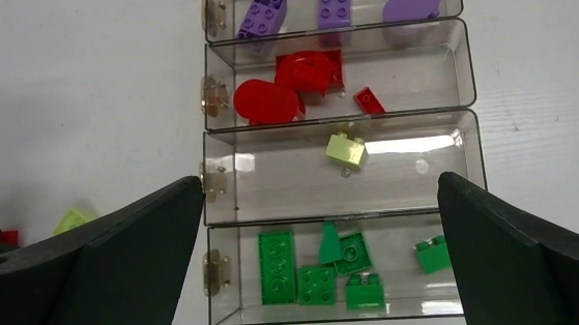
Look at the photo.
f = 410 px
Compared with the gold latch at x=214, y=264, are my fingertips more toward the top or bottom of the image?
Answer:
top
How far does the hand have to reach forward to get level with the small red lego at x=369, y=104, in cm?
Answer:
18.4 cm
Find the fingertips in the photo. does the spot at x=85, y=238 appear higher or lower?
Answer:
lower
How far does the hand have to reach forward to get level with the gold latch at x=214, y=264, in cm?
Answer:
5.1 cm
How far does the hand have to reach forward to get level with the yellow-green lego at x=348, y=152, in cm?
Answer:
13.3 cm
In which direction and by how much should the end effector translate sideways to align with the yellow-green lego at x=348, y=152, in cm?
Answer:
right 1.9 cm
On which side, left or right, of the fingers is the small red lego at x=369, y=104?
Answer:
right
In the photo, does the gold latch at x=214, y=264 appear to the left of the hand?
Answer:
yep
